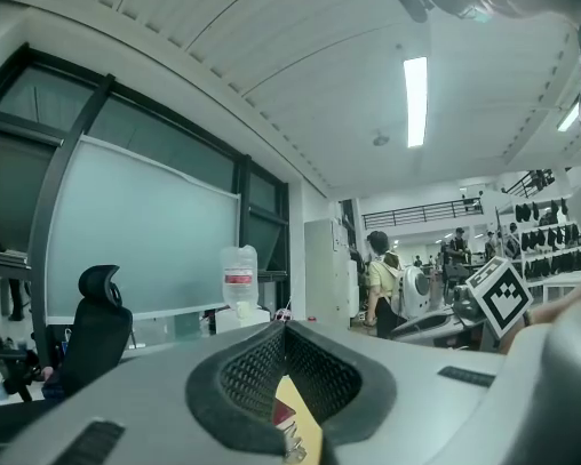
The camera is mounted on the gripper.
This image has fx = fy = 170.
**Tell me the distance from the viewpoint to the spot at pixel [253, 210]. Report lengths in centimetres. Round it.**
Close to 199 centimetres.

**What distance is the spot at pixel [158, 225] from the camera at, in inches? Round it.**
The spot at pixel [158, 225] sits about 45 inches away.

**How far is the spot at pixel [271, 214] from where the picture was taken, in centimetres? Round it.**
The depth is 231 centimetres.

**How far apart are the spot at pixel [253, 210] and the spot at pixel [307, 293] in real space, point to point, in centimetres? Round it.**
That's roughly 131 centimetres.

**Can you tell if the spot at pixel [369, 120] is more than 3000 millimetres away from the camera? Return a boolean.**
False

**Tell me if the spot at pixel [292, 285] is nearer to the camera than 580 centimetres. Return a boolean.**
True

